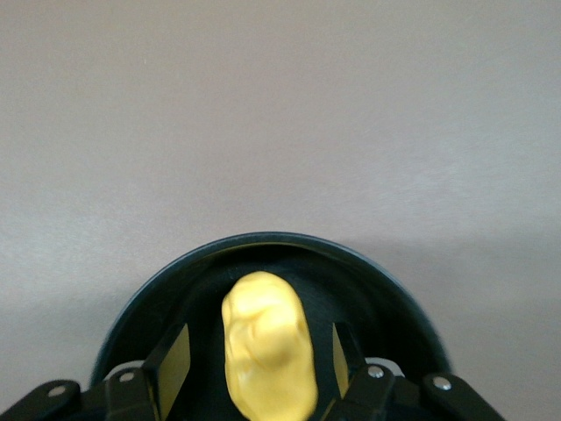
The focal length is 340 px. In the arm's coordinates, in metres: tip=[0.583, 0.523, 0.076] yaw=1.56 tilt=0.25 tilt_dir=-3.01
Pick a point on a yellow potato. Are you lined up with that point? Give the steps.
Yellow potato: pixel (269, 354)
Spot straight below the gripper: (264, 325)
Error right in the image ~ 0.003 m
Error up in the image ~ -0.016 m
Image right, in the arm's axes = (cos(yaw), sin(yaw)) = (cos(1.56), sin(1.56)) = (0.011, 1.000)
Image up, in the arm's axes = (-sin(yaw), cos(yaw)) = (-1.000, 0.011)
Move = error right * image right + error up * image up = 0.003 * (0.011, 1.000) + (-0.016) * (-1.000, 0.011) = (0.016, 0.003) m
Goal = tip + move = (0.583, 0.523) + (0.016, 0.003) = (0.599, 0.526) m
Distance to move = sqrt(0.016**2 + 0.003**2) = 0.016 m
Lined up (within 0.02 m)? 0.016 < 0.02, so yes
